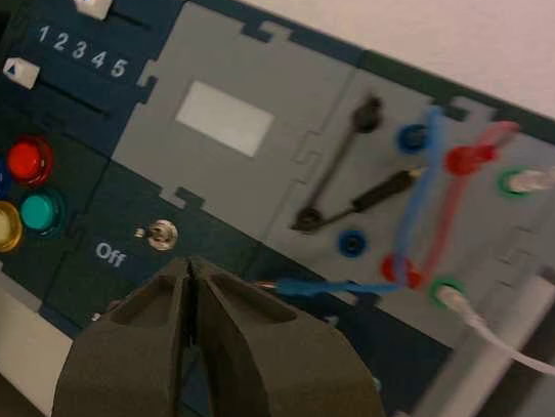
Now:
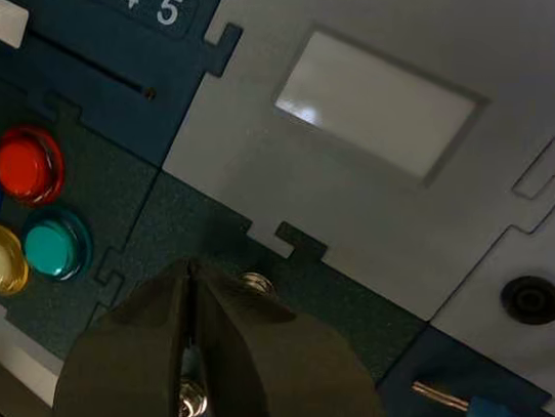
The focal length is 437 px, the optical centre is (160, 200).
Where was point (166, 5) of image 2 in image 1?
[117, 66]
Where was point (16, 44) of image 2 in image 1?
[30, 86]
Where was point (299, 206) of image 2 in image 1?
[188, 176]
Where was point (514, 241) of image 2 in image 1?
[298, 188]
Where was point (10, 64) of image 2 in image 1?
[23, 99]
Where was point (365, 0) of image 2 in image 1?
[217, 65]
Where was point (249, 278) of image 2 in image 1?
[160, 222]
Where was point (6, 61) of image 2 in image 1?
[21, 98]
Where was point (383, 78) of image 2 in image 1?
[228, 103]
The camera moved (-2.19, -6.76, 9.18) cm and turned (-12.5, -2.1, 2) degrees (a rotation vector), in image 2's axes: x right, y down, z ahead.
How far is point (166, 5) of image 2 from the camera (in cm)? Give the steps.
Match in image 1: (117, 66)
Lens distortion: small
Corrected for the turn = (117, 66) rotated by (12.5, 2.1, -2) degrees = (123, -45)
Disparity in y = -45 - 5 = -50 px
Pixels from centre = -45 - 200 = -245 px
Depth = (focal length * move down - pixels from centre * move ahead) / disparity = (437 * (-6.76) - (-245) * 9.18) / (-50) = (-2954.12 - (-2249.1)) / (-50) = -705.02 / (-50) = 14.1 cm
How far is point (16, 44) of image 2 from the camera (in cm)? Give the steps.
Match in image 1: (30, 86)
Lens distortion: small
Corrected for the turn = (30, 86) rotated by (12.5, 2.1, -2) degrees = (31, -17)
Disparity in y = -17 - 44 = -61 px
Pixels from centre = -17 - 200 = -217 px
Depth = (focal length * move down - pixels from centre * move ahead) / disparity = (437 * (-6.76) - (-217) * 9.18) / (-61) = (-2954.12 - (-1992.06)) / (-61) = -962.06 / (-61) = 15.8 cm
